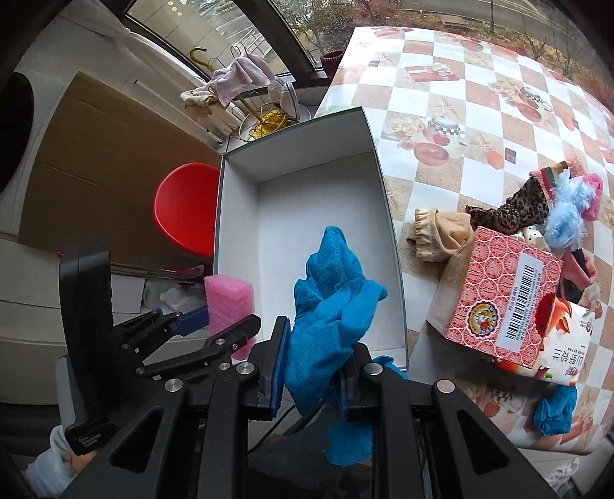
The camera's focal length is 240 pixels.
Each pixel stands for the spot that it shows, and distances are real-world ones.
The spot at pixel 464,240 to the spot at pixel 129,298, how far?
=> 124.4cm
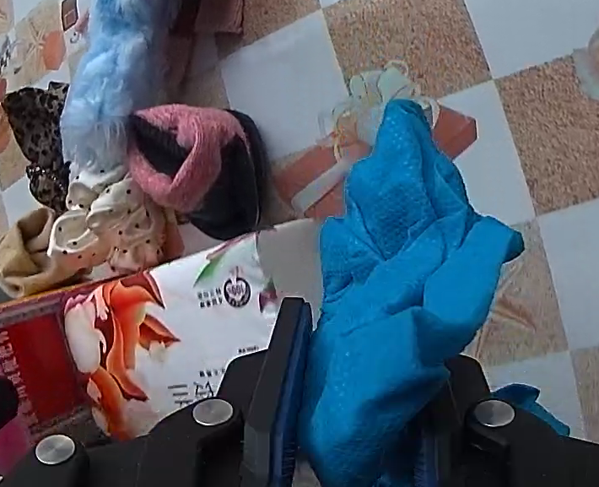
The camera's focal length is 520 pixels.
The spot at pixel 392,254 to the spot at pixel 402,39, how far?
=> 15.4cm
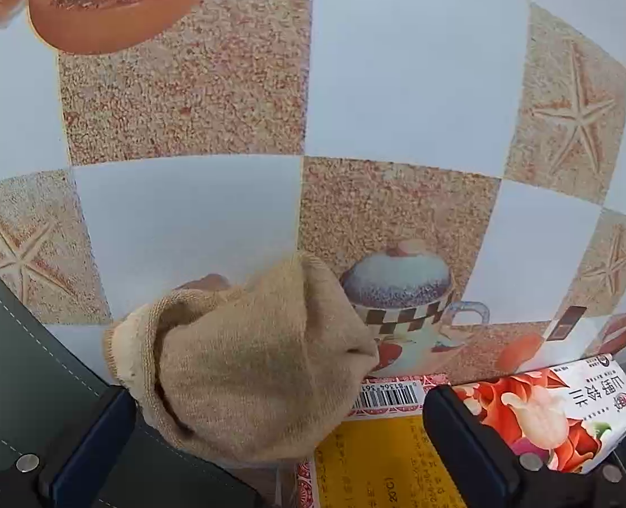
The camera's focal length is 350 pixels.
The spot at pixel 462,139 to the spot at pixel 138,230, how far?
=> 9.9cm
